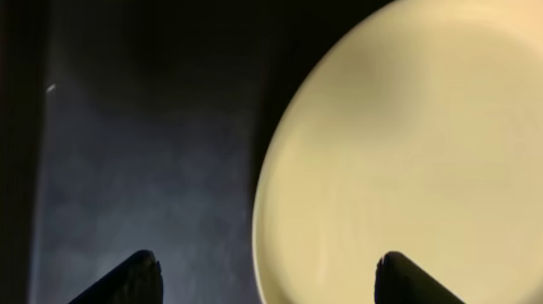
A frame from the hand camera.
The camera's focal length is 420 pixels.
Relative to the gripper, the yellow plate located at (456, 153) is on the right.
The forward distance from the fingertips along the approach axis to the yellow plate located at (456, 153) is 9.1 centimeters.
